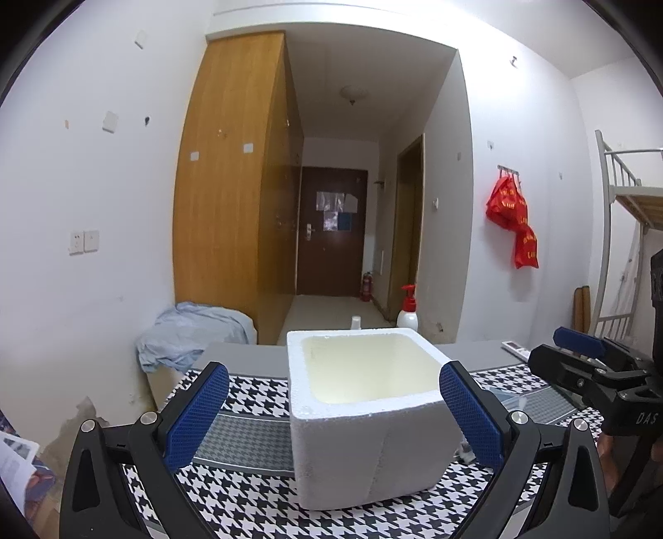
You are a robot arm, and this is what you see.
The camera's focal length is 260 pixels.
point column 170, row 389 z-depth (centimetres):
102.4
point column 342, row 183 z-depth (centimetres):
376.1
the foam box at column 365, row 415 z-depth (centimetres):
17.6
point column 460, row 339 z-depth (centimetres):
150.2
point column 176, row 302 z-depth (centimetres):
146.1
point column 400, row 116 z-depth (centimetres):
250.8
